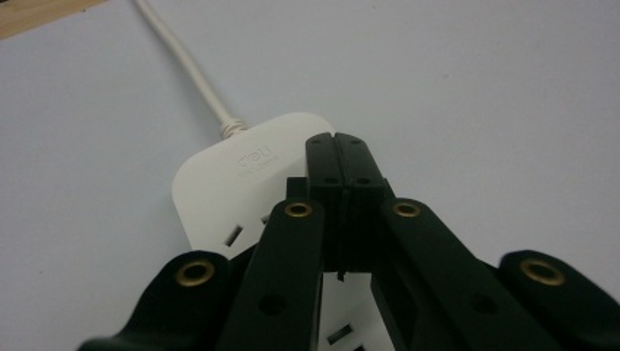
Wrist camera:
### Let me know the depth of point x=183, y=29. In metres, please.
Depth: 0.23 m.

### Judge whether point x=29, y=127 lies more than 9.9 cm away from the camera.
yes

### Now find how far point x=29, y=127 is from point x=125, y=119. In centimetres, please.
They're about 5 cm apart.

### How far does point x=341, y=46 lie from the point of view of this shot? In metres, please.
Depth: 0.21 m.

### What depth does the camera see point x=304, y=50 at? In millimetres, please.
Roughly 209 mm from the viewpoint.

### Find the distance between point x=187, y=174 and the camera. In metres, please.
Point x=187, y=174 sits about 0.12 m away.

